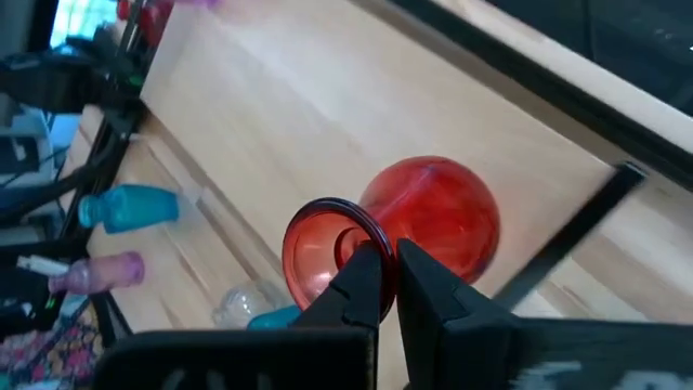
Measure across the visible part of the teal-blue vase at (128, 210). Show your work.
Actual span ~ 7.1 cm
Endpoints: (123, 184), (132, 230)
Apparent span = sqrt((132 - 123)**2 + (230 - 184)**2) = 47 px
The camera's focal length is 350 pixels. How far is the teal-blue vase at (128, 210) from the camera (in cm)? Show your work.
Depth = focal length * actual span / apparent span = 350 * 7.1 / 47 = 52.9 cm
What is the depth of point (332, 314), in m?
0.062
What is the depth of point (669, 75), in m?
0.288
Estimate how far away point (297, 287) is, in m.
0.122
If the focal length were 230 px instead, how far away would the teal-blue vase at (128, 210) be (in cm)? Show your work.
Depth = focal length * actual span / apparent span = 230 * 7.1 / 47 = 34.7 cm
